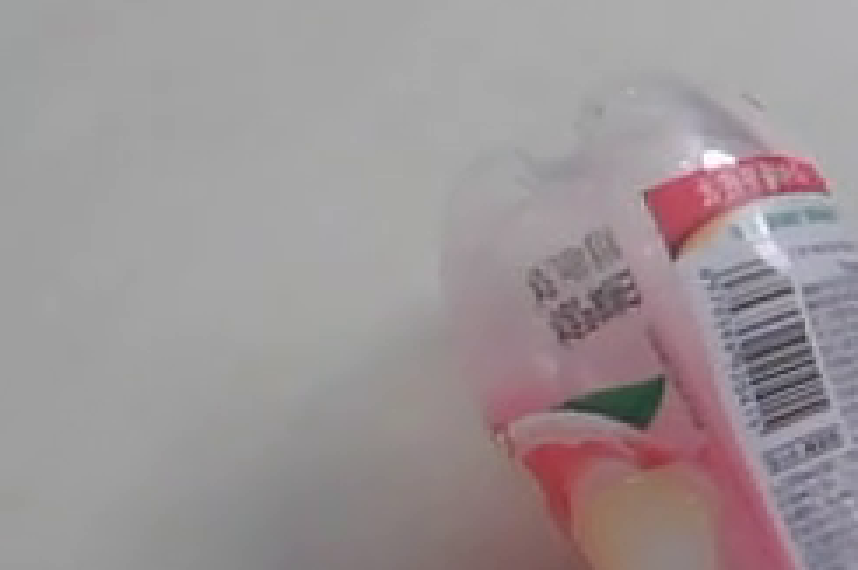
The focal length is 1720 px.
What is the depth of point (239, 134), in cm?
30.6
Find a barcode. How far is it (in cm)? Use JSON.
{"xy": [761, 305], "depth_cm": 24.5}
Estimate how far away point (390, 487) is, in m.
0.293
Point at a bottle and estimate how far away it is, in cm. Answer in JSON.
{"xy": [660, 295], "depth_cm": 24.3}
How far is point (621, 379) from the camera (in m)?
0.244
